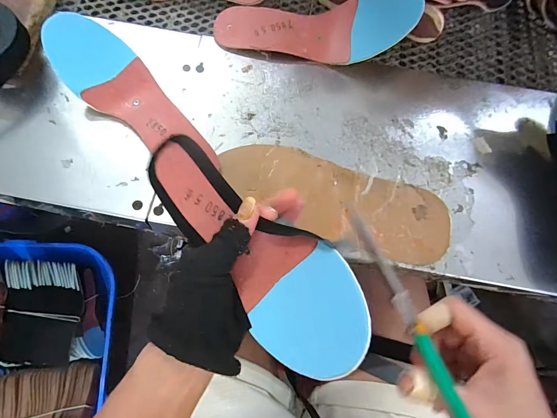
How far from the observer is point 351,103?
0.375 metres

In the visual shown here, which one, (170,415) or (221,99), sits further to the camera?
(221,99)

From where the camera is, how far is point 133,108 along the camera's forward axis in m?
0.343

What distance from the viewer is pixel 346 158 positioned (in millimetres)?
353

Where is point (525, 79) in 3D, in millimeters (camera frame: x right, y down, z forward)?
(303, -160, 431)

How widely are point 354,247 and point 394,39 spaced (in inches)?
8.77

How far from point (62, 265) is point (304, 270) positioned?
2.527 ft

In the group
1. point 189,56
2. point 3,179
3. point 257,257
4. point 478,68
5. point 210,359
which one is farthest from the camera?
point 478,68

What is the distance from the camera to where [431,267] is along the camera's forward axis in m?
0.325

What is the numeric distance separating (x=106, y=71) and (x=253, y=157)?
18.2 cm

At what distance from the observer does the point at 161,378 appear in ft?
0.688

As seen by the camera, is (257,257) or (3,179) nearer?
(257,257)

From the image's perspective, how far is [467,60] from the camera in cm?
43.8

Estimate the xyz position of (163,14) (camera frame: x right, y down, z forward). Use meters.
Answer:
(-0.149, -0.251, 0.419)

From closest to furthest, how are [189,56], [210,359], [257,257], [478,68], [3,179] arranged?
1. [210,359]
2. [257,257]
3. [3,179]
4. [189,56]
5. [478,68]

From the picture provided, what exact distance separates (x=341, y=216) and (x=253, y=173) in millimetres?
100

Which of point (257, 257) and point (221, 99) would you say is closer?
point (257, 257)

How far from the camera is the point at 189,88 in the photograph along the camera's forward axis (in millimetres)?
369

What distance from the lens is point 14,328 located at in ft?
2.401

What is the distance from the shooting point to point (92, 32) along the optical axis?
32.9 cm

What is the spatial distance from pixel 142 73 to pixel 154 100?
0.036 meters

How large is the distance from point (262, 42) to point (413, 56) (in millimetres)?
198

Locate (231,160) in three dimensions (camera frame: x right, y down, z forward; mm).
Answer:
(-50, -51, 343)
